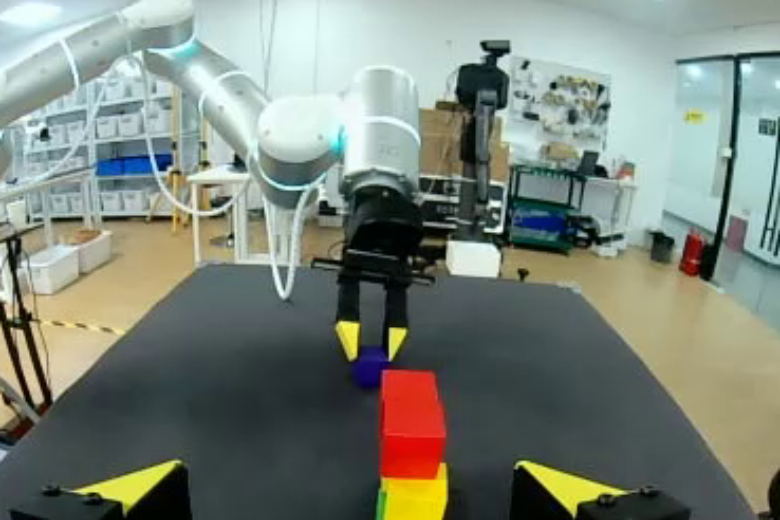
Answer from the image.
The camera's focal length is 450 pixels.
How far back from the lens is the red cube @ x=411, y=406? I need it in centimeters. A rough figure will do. 23 centimeters
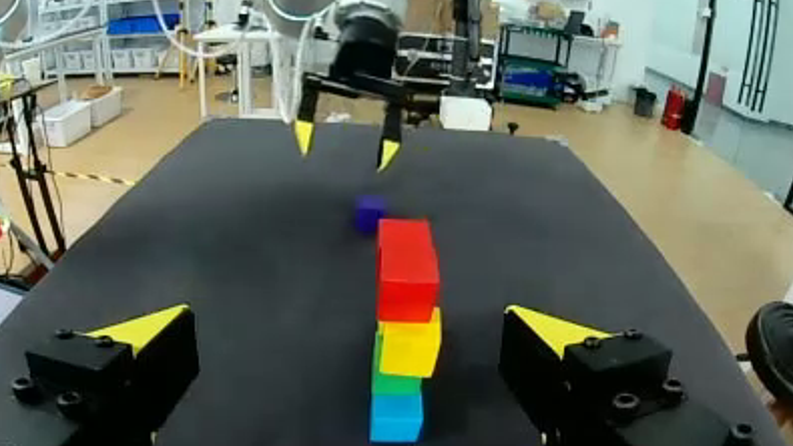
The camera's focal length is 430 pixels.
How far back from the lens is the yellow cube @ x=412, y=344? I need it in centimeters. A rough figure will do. 21 centimeters
